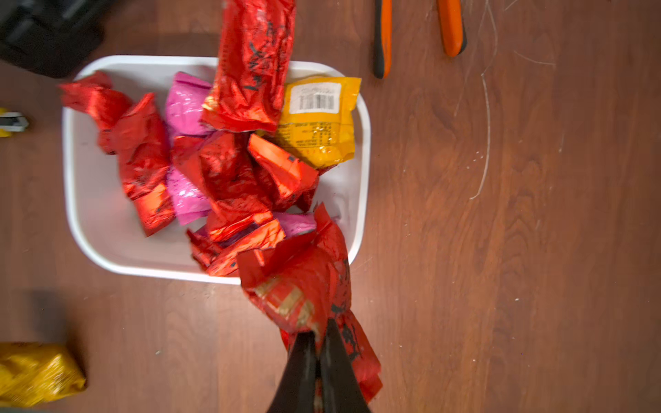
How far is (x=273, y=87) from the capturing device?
0.17 meters

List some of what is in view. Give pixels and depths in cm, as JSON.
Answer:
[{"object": "single white box", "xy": [93, 221], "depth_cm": 20.5}]

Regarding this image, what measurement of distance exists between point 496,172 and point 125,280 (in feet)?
1.36

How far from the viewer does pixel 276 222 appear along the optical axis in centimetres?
17.2

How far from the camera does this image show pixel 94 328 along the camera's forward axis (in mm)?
266

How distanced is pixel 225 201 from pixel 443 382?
0.30 meters

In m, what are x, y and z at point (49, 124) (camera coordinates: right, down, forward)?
(-0.291, -0.079, 0.247)

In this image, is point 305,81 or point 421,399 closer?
point 305,81

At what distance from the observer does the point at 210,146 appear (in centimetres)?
15.8

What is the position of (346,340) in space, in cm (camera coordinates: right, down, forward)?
(1.0, 5.0, 9.0)

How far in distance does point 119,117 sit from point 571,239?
43.5 centimetres

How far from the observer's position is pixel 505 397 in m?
0.26

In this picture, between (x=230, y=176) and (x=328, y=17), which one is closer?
(x=230, y=176)

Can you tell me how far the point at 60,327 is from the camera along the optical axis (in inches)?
10.49

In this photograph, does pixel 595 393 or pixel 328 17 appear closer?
pixel 328 17

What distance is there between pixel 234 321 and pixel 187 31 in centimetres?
29.0

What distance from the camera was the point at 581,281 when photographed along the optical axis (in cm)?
24.3

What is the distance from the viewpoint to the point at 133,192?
201 millimetres
